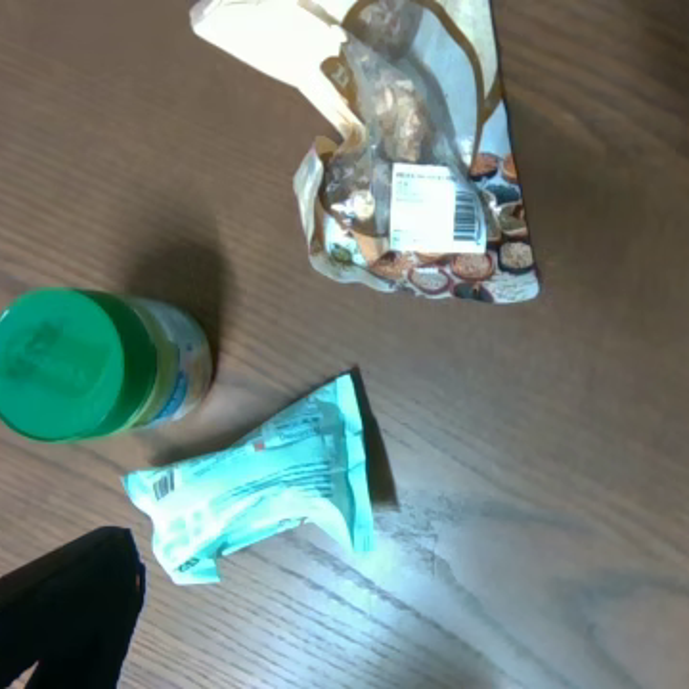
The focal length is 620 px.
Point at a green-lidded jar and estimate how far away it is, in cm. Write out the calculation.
Position in the image: (96, 370)
Edge pixels: (96, 291), (96, 437)
Size in pixels = 437 - 291 = 146 px
Physical size ≈ 6.1 cm
Distance = focal length × physical size / size in pixels = 620 × 6.1 / 146 = 25.9 cm
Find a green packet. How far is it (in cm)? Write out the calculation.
Position in the image: (284, 479)
Edge pixels: (153, 552), (365, 458)
Size in pixels = √((365 - 153)² + (552 - 458)²) = 232 px
Physical size ≈ 11.0 cm
Distance = focal length × physical size / size in pixels = 620 × 11.0 / 232 = 29.4 cm
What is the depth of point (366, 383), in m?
0.33
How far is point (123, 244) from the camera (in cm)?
34.5
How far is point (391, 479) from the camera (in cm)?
32.5
